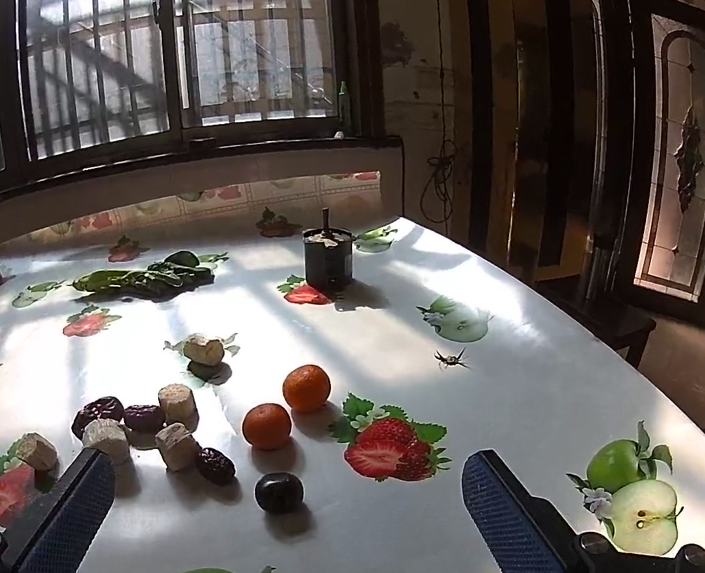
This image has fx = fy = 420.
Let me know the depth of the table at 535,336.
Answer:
From the lens, the table at 535,336 is about 345mm away.
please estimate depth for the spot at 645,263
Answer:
The distance between the lens and the spot at 645,263 is 2073mm.
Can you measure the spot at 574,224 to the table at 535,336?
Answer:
The distance separating the spot at 574,224 and the table at 535,336 is roughly 1279mm.
